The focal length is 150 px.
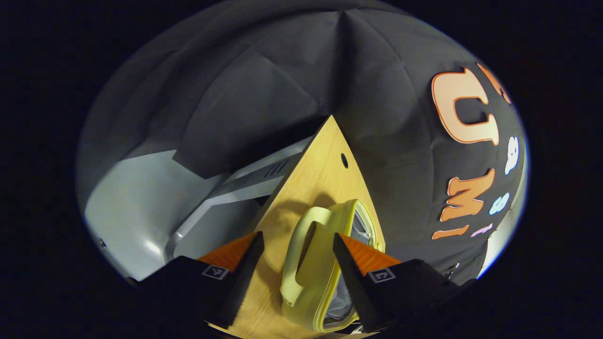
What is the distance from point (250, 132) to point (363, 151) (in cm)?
47.9

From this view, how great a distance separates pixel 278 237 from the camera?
16.6cm

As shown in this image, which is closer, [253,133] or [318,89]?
[318,89]

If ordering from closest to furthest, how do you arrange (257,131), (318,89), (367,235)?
(367,235), (318,89), (257,131)

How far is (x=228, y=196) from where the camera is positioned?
1.862ft

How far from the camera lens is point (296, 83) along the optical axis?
0.43m

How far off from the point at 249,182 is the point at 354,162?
16.64 inches

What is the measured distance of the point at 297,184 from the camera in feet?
0.77

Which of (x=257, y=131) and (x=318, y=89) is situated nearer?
(x=318, y=89)

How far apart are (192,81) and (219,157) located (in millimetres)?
466

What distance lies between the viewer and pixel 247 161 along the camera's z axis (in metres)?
0.75

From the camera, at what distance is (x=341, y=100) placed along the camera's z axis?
0.46 meters

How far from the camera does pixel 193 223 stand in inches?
26.47

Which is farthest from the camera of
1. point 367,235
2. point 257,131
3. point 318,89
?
point 257,131

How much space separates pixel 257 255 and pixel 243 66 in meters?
0.55

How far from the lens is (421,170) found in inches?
19.13

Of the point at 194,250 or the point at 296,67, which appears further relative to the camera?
the point at 194,250

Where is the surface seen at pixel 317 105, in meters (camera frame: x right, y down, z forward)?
(0.060, -0.275, 0.497)

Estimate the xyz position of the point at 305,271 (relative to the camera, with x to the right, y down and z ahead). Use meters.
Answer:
(0.005, 0.133, 0.142)

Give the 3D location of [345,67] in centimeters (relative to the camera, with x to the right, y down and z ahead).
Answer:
(14.2, -38.4, 35.9)

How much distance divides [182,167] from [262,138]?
2.073 ft

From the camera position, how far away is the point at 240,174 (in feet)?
2.69

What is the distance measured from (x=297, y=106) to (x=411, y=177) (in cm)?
57.7
